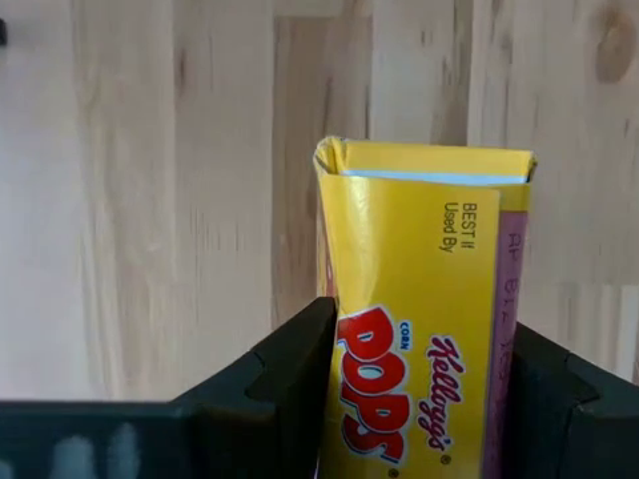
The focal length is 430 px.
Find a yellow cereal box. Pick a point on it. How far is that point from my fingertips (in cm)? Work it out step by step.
Where the fingertips would meet: pixel (402, 318), depth ≈ 11.0 cm
Yellow cereal box: pixel (426, 204), depth ≈ 6.3 cm
Ahead = object depth - fingertip depth = 6.3 - 11.0 = -4.7 cm
Right of the fingertips ≈ -0.1 cm
Down from the fingertips ≈ -2.5 cm
Distance = sqrt(ahead^2 + right^2 + down^2) = sqrt((-4.7)^2 + (-0.1)^2 + (-2.5)^2) = 5.3 cm
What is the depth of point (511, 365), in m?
0.074
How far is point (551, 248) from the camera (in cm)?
20.2
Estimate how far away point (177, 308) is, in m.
0.202
